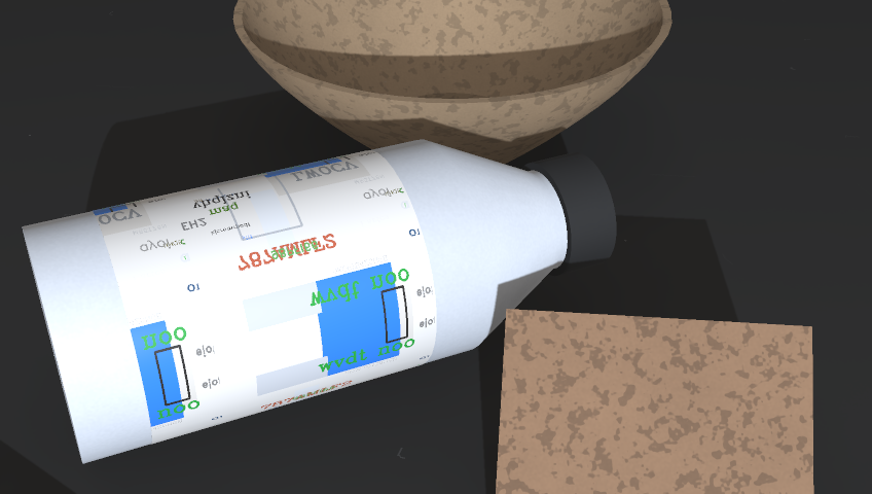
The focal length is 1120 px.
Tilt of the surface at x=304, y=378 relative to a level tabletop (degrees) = 76
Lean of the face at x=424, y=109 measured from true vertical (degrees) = 28
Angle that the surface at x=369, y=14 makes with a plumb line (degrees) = 43
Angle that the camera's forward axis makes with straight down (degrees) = 56
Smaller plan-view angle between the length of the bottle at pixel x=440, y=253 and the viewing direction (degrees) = 66
